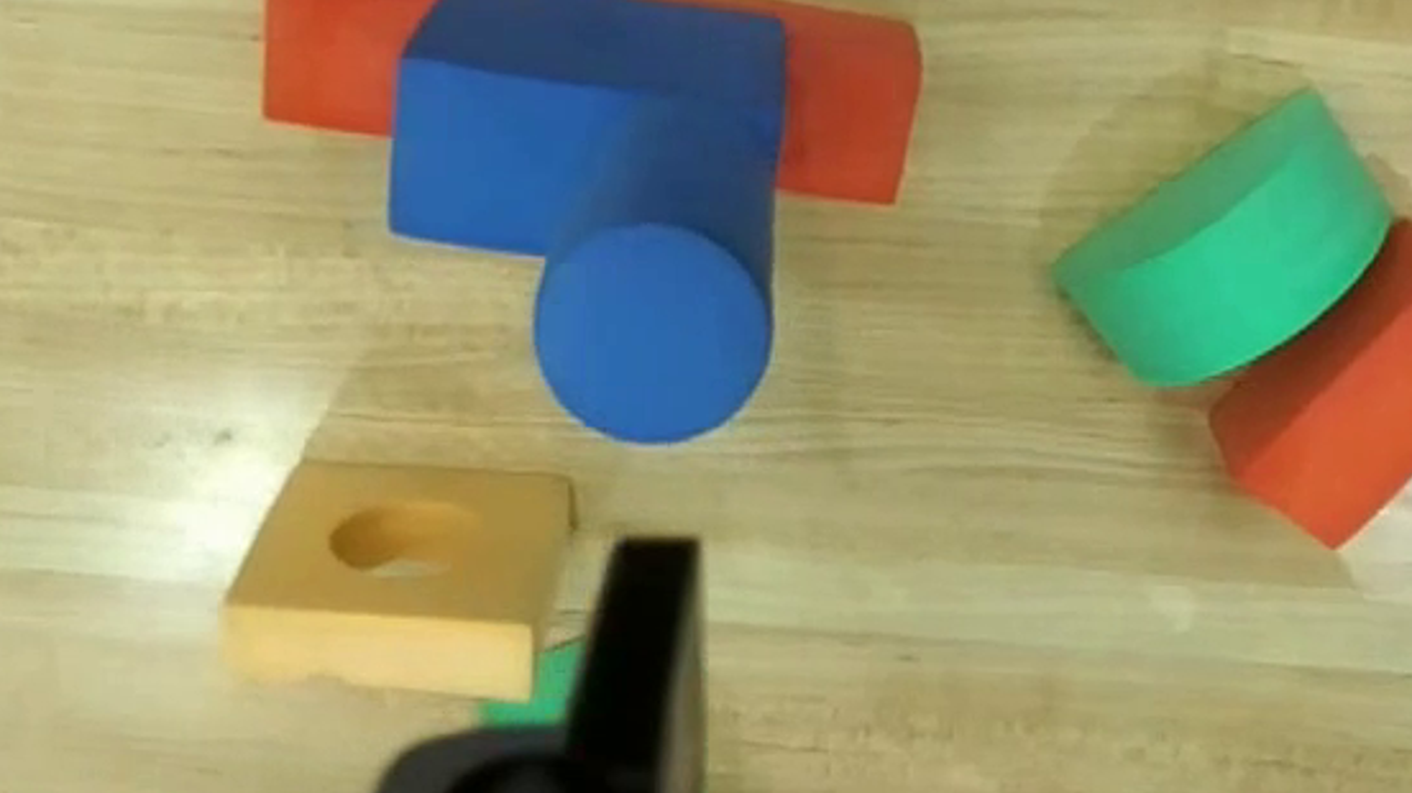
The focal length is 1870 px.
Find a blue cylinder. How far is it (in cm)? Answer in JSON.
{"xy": [651, 308], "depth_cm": 29.2}
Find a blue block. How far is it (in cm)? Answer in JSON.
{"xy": [535, 65], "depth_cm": 36.0}
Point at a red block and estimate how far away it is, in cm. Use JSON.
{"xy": [1344, 410], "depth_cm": 46.9}
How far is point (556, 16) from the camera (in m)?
0.390
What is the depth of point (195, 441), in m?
0.508
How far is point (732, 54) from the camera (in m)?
0.385
